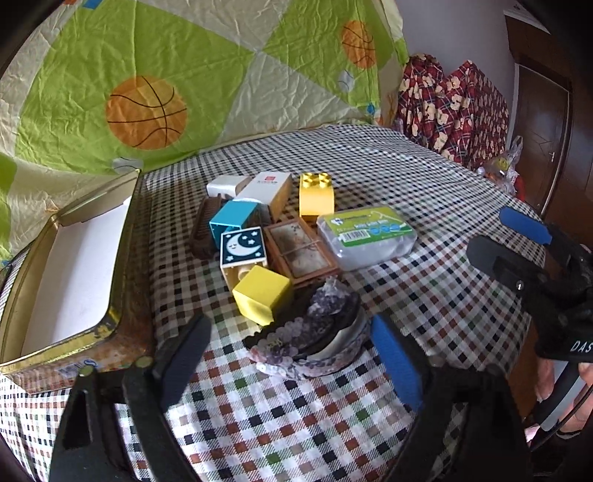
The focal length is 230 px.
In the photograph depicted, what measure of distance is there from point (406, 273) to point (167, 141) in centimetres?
44.0

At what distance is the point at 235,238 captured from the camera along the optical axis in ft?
0.54

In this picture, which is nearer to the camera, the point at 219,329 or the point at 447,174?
the point at 219,329

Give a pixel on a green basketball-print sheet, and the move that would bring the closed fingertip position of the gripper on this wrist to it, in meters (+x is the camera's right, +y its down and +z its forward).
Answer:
(148, 92), offset (-0.251, -0.321, 0.136)

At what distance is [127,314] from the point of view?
111 millimetres

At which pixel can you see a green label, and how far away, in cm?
(365, 235), 17.1 cm

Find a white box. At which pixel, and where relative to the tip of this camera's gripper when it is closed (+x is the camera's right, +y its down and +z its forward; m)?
(267,188), offset (-0.023, -0.102, 0.101)

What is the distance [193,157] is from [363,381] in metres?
0.48

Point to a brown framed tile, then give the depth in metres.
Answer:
(302, 251), 0.170 metres

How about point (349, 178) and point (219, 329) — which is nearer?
point (219, 329)

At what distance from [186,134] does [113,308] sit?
0.39 meters

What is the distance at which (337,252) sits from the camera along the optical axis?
167 mm

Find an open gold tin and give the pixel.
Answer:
(73, 255)

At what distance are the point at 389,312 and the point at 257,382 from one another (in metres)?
0.10

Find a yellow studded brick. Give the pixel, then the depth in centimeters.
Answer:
(316, 194), 20.4 centimeters

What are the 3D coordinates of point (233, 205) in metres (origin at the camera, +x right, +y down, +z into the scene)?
(-0.052, -0.044, 0.202)

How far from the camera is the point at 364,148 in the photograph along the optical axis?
0.40m

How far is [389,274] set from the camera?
6.70 inches

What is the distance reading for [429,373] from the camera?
0.194 feet

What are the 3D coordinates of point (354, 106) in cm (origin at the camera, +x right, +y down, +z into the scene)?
(17.8, -40.6, 51.3)

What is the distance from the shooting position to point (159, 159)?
37.2cm

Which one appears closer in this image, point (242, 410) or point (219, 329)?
point (242, 410)

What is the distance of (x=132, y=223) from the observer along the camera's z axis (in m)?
0.17
